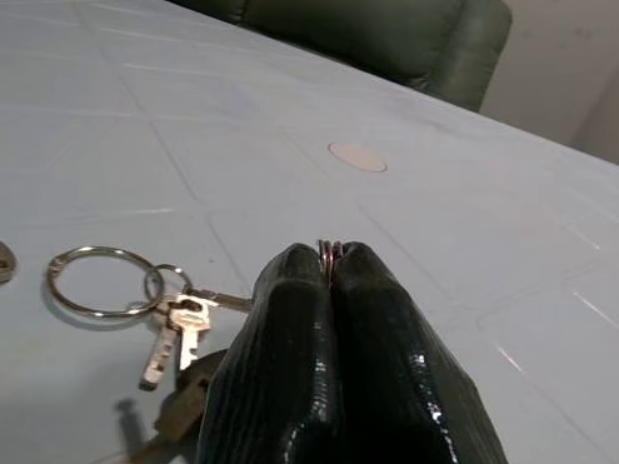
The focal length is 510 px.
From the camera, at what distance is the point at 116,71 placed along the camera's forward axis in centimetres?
38.1

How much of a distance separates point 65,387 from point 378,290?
0.106 meters

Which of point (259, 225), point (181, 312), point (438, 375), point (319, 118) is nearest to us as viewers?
point (438, 375)

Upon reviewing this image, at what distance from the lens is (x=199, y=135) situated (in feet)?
1.066

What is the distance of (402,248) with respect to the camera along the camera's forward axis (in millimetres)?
282

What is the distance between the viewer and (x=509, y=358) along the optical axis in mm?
225

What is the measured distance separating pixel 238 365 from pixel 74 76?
34.4 centimetres

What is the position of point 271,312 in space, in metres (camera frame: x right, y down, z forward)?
(-0.005, 0.011, 0.070)

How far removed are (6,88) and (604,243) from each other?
44.2 cm

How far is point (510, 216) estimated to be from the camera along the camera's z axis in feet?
1.277

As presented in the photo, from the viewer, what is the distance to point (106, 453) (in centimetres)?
12.6

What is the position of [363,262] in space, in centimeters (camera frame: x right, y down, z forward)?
(0.9, 0.5, 9.0)

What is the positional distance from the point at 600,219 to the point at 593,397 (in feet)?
0.977

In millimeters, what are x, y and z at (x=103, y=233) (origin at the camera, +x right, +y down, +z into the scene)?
(-85, 1, 201)

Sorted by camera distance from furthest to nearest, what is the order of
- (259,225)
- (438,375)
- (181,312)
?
(259,225)
(181,312)
(438,375)

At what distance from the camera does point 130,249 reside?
19.8 centimetres

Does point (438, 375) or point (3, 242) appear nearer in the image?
point (438, 375)

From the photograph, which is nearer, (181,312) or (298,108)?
(181,312)

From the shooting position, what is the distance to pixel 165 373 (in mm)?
154

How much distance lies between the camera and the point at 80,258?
0.183 meters

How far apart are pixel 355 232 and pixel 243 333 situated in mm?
213

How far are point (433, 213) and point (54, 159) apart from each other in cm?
23.3
